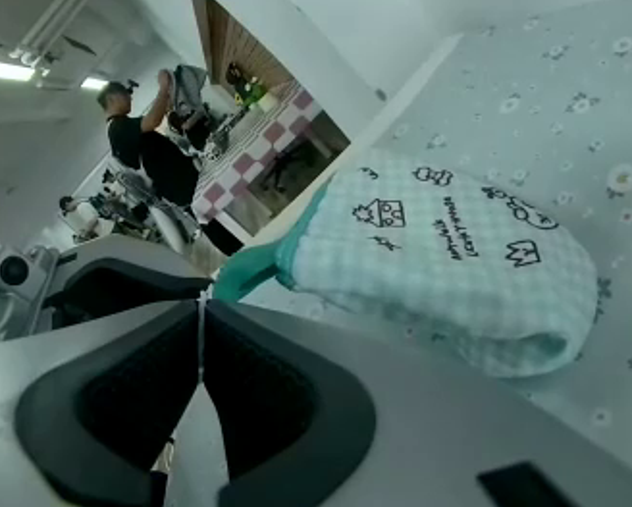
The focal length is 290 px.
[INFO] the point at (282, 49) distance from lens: 26 inches
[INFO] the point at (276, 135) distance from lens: 44 inches
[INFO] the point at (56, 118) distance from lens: 116 inches
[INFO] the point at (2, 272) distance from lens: 4 inches
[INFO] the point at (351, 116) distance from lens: 30 inches
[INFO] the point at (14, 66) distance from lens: 50 inches
